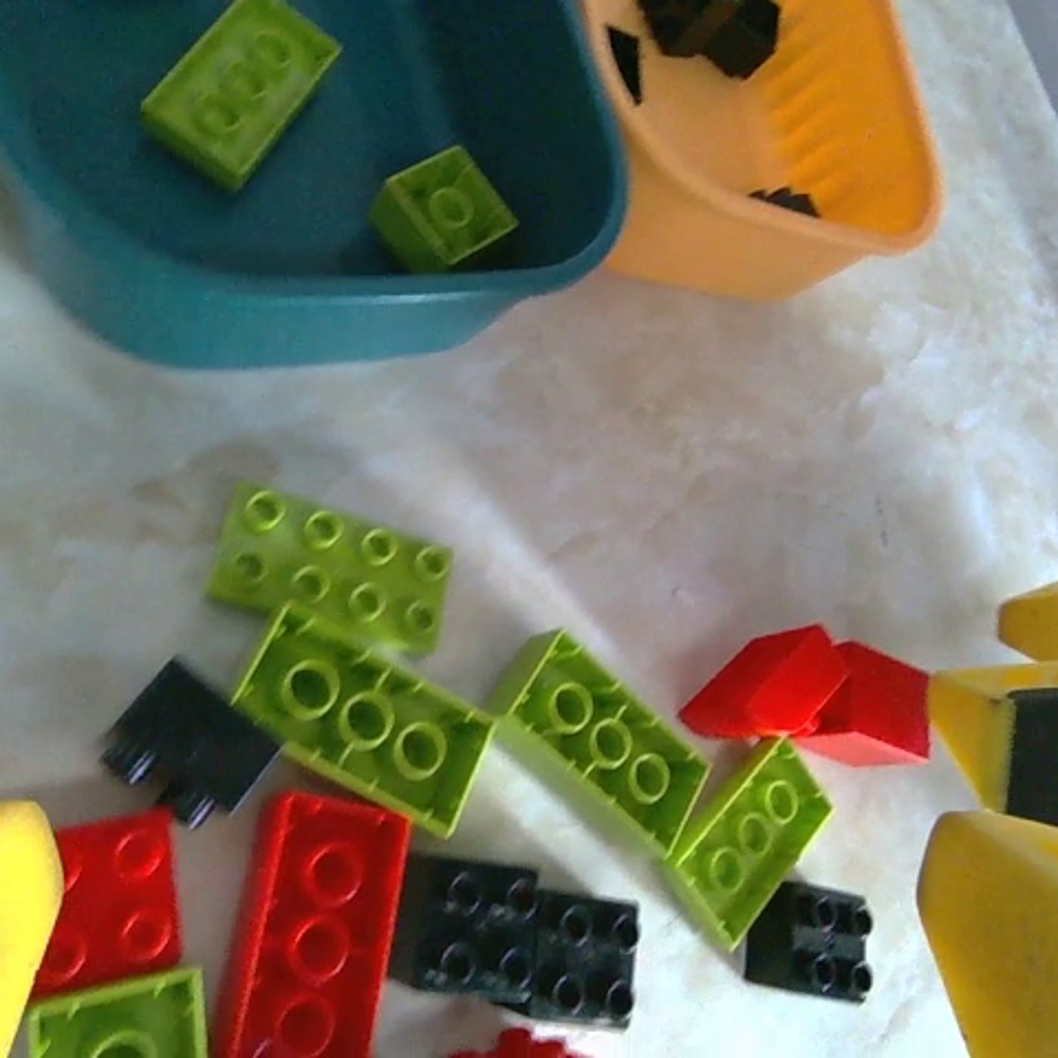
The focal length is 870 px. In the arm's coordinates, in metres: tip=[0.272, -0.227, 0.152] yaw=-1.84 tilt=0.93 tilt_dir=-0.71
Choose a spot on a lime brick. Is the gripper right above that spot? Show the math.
Lime brick: at (115, 1021)
Where the gripper would land: (202, 851)
Offset right in the picture ≈ -0.018 m
Offset up in the picture ≈ -0.033 m
Picture right, in the arm's axes = (cos(yaw), sin(yaw)) = (cos(-1.84), sin(-1.84)) = (-0.266, -0.964)
Picture up, in the arm's axes = (-sin(yaw), cos(yaw)) = (0.964, -0.266)
Move = offset right · picture right + offset up · picture up = -0.018 · (-0.266, -0.964) + (-0.033) · (0.964, -0.266) = (-0.027, 0.026) m
Target = tip + move = (0.272, -0.227) + (-0.027, 0.026) = (0.245, -0.201) m
Distance to move = √((-0.027)² + 0.026²) = 0.037 m
Lined up (within 0.02 m)? 0.037 ≥ 0.02, so no
